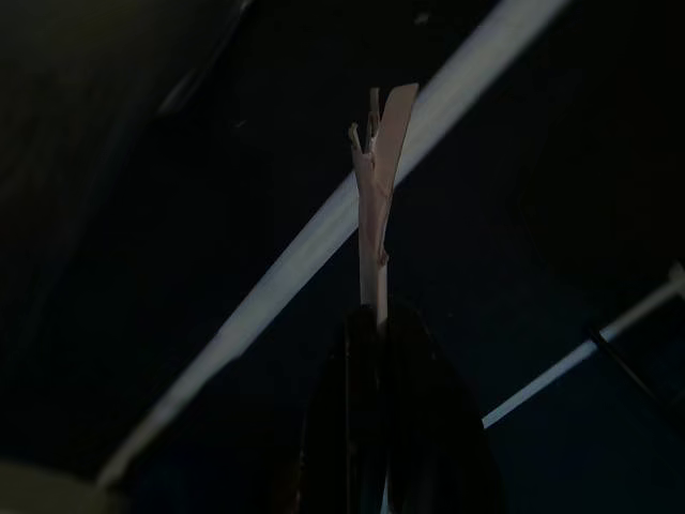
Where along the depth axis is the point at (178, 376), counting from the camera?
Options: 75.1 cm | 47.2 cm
75.1 cm
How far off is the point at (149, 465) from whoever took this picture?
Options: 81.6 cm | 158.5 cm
81.6 cm
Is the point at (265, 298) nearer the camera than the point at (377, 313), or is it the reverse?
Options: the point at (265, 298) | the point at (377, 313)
the point at (377, 313)
